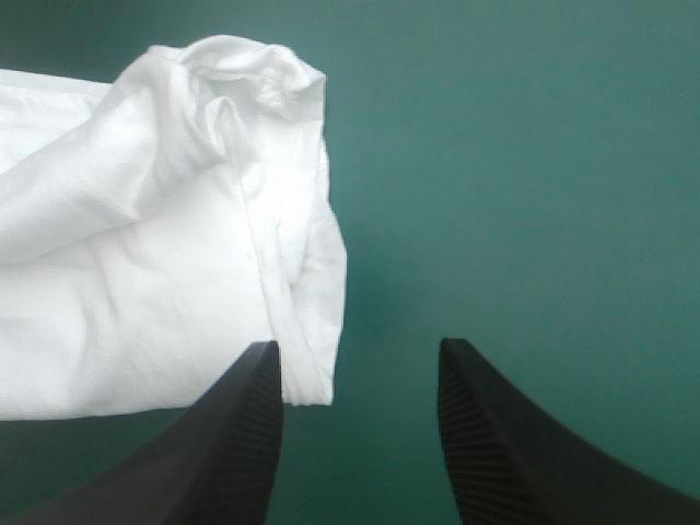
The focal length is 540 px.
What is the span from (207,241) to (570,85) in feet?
0.645

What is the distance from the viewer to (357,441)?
10.42 inches

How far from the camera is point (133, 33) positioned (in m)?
0.265

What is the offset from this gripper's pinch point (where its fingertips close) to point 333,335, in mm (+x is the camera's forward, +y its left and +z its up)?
(141, 9, -16)

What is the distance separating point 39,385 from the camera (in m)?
0.249

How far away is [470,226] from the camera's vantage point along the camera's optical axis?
10.66 inches

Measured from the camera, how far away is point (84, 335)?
251 mm

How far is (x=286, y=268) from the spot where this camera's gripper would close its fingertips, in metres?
0.143

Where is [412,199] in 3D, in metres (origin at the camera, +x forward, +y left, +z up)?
(0.270, -0.032, 0.019)

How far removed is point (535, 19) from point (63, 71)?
0.768 ft

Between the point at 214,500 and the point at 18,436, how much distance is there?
0.238 metres

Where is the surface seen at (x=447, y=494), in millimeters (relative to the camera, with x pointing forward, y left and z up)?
(266, -48, -126)

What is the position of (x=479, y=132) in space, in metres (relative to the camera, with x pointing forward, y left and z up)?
(0.272, -0.066, 0.052)

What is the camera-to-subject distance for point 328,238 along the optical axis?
26.5 cm

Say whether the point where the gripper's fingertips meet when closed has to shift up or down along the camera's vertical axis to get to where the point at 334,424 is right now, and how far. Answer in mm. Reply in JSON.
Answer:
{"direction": "down", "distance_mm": 60}

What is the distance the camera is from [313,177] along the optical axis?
0.265m

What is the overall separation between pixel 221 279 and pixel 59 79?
0.406 feet

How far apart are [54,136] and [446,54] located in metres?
0.195

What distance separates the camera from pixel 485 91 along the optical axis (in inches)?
10.76

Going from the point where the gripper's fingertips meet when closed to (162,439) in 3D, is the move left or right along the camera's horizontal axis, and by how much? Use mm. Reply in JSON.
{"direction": "left", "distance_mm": 29}

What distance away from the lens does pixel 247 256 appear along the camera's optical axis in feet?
0.851
